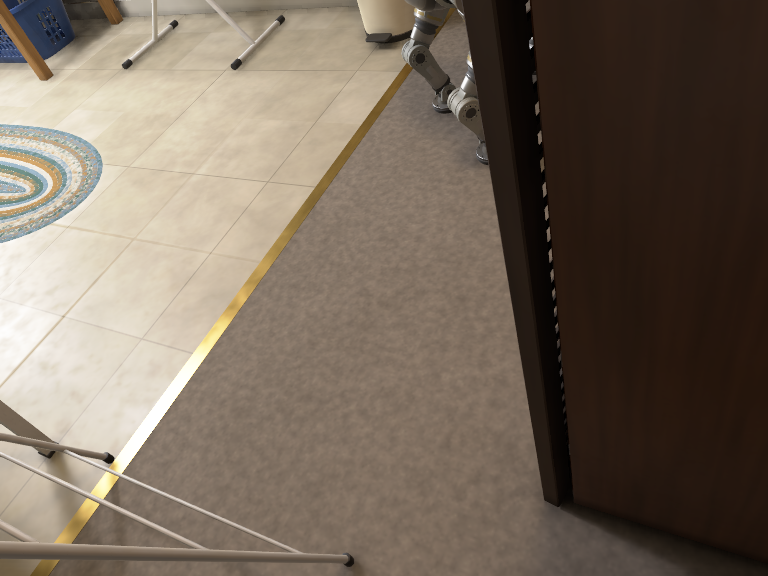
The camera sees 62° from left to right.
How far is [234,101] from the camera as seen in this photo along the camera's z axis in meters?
2.31

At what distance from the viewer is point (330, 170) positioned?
186.4 cm

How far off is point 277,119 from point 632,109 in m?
1.81

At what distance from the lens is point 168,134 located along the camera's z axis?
7.458 ft

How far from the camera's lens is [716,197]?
50.1 cm

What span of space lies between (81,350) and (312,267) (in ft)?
2.05

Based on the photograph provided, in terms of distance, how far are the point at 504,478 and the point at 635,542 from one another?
22.6cm

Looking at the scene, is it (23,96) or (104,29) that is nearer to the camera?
(23,96)

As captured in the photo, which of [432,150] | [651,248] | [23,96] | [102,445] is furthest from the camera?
[23,96]

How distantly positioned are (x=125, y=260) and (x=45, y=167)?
0.81 metres

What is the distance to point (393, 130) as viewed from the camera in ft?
6.31

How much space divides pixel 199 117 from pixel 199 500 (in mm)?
1520

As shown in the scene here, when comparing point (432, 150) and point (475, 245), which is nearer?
point (475, 245)

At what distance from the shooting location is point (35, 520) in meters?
1.29

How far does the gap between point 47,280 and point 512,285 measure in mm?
1631

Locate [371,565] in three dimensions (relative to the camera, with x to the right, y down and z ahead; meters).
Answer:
(-0.021, 0.466, 1.062)

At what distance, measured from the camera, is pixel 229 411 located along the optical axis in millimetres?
1358

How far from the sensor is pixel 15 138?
2583 mm

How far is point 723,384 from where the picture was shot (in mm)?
664

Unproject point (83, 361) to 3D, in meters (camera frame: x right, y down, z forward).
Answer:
(-0.751, 0.184, 1.580)

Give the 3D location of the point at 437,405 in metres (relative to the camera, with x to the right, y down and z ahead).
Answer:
(0.105, 0.230, 1.237)

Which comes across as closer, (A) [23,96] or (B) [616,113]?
(B) [616,113]

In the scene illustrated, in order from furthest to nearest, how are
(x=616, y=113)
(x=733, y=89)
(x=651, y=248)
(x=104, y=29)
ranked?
(x=104, y=29) > (x=651, y=248) > (x=616, y=113) > (x=733, y=89)
